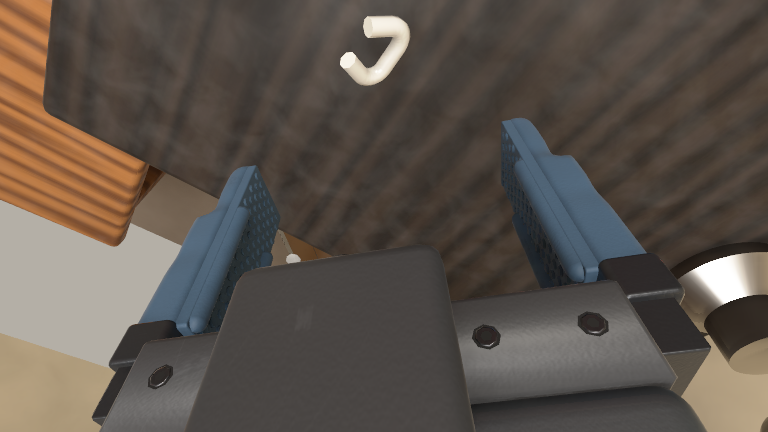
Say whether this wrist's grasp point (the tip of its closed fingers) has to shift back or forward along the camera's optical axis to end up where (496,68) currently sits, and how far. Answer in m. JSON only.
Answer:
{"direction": "forward", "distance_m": 0.254}

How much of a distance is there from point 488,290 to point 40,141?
0.92m

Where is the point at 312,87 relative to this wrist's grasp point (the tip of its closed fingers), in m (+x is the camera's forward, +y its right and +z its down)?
(0.280, -0.080, -0.128)

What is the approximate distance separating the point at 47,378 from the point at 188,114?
9.133ft

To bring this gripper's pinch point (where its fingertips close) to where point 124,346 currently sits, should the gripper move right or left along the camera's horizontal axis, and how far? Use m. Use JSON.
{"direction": "left", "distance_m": 0.060}

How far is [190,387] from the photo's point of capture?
7.0 centimetres

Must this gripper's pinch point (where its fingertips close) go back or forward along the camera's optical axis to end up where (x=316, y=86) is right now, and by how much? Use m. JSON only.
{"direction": "forward", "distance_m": 0.279}

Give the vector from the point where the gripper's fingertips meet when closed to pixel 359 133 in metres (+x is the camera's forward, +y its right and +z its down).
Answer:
(0.313, -0.029, -0.083)

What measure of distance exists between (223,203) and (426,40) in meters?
0.33

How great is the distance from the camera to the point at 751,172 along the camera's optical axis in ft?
1.55

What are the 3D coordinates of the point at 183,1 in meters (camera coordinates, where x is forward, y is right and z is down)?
(0.388, -0.201, -0.215)

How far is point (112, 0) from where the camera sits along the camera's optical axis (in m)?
0.39

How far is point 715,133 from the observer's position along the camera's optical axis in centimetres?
44.2

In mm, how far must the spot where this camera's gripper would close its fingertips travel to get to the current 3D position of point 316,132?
337

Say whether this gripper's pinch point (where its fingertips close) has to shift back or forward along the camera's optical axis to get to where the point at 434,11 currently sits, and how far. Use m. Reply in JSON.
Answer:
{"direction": "forward", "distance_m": 0.223}

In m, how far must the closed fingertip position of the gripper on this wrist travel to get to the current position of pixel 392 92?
0.30

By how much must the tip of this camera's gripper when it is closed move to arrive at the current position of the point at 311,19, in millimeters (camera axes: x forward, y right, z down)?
(234, -72, -181)

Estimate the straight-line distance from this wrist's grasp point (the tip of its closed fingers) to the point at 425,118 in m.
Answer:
0.32

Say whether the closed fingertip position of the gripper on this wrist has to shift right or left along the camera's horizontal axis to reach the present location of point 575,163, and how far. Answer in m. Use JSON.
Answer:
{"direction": "right", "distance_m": 0.058}

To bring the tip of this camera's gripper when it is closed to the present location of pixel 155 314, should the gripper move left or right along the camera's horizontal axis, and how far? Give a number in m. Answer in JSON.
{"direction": "left", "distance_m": 0.058}
